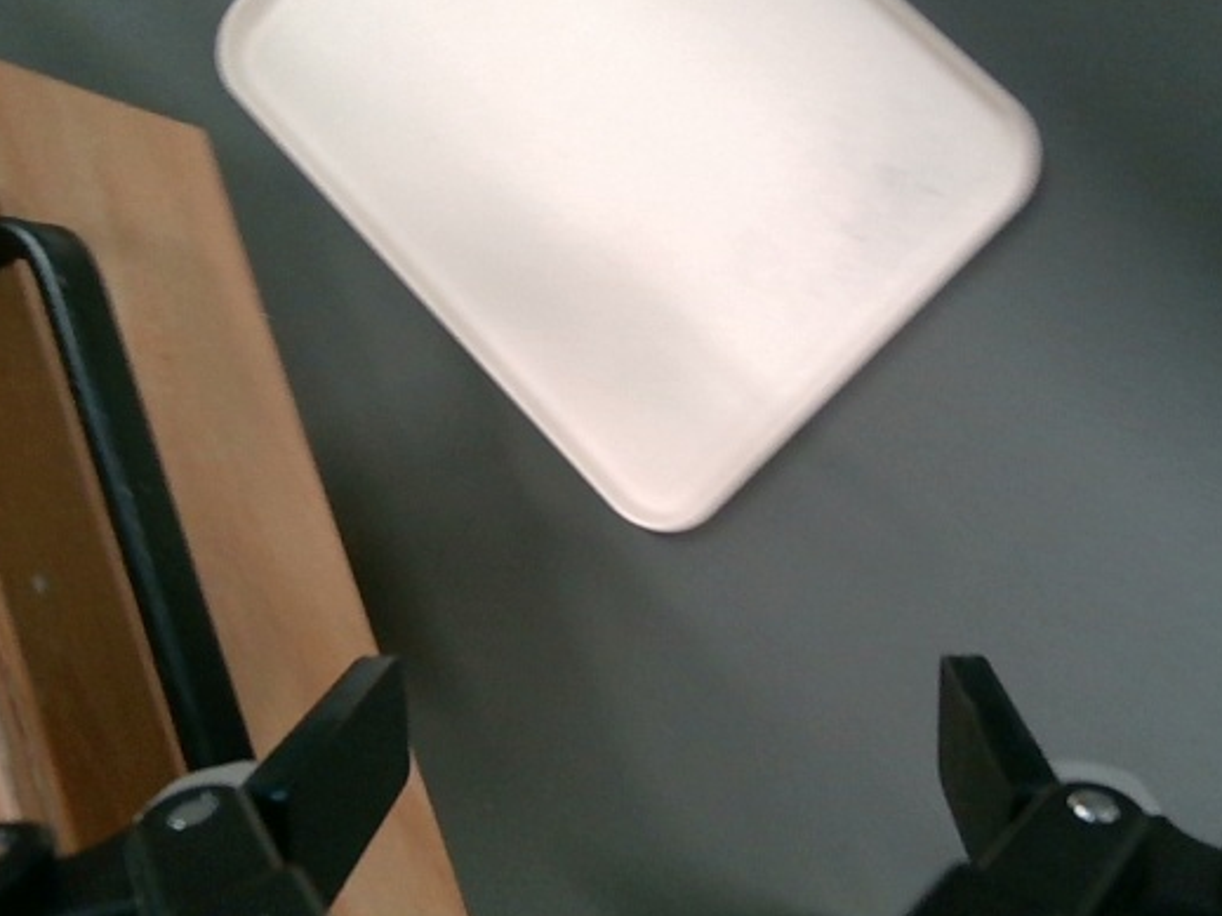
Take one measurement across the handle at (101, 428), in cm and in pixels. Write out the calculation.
Actual span ≈ 15.5 cm
Endpoints: (4, 219), (250, 746)
Apparent span = √((250 - 4)² + (746 - 219)²) = 582 px
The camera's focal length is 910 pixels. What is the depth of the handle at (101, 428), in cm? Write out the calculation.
Distance = focal length · actual span / apparent span = 910 · 15.5 / 582 = 24.2 cm
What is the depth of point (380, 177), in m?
0.503
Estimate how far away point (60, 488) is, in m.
0.230
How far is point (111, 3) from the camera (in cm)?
54.4
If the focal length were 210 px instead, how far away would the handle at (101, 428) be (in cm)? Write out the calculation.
Distance = focal length · actual span / apparent span = 210 · 15.5 / 582 = 5.6 cm
